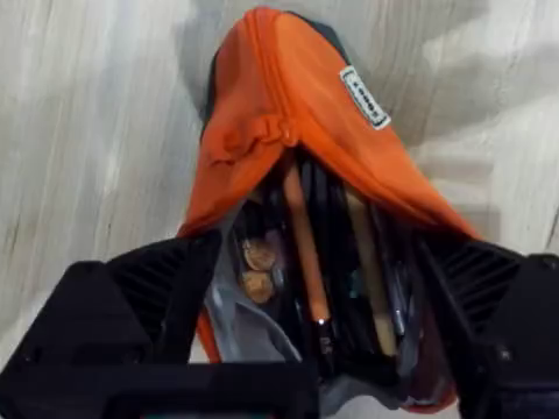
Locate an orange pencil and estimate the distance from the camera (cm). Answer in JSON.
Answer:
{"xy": [306, 251], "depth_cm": 21.7}

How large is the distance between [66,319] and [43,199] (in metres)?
0.170

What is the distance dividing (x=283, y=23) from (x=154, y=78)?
0.114 m

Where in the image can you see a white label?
(365, 96)

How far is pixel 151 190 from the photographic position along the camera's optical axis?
28.3 centimetres

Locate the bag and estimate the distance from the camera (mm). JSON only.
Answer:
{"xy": [283, 139], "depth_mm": 186}

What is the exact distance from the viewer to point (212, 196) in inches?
7.77

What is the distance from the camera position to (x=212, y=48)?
10.66 inches

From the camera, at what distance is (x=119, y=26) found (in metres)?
0.278

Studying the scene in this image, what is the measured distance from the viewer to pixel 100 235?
29.0cm

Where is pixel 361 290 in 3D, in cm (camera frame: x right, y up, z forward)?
(4.3, -4.2, 22.0)

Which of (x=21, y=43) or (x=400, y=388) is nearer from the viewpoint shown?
(x=400, y=388)

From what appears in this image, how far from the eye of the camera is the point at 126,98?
28.1cm

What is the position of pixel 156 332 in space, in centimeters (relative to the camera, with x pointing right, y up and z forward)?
(-4.1, -4.2, 14.9)

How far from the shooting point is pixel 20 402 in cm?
12.7

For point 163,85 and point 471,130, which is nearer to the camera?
point 471,130

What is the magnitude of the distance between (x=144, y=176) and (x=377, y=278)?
0.163 meters

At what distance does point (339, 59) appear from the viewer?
0.207 m

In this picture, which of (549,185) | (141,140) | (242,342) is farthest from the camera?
(141,140)

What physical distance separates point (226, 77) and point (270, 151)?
4.8 centimetres
